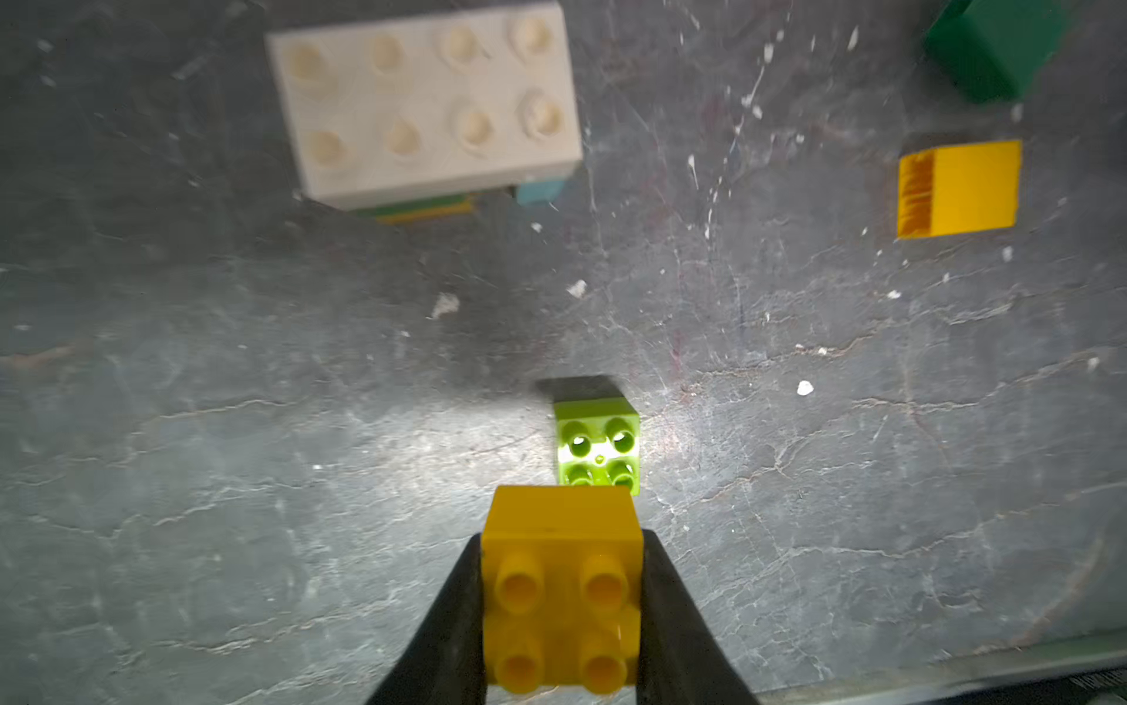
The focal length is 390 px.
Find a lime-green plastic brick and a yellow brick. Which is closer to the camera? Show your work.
Lime-green plastic brick: pixel (596, 424), depth ≈ 14.8 cm
Yellow brick: pixel (561, 537), depth ≈ 7.5 cm
Depths: 7.5 < 14.8
Closer to the camera: yellow brick
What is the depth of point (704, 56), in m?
0.151
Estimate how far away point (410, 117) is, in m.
0.087
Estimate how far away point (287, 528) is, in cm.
15.8
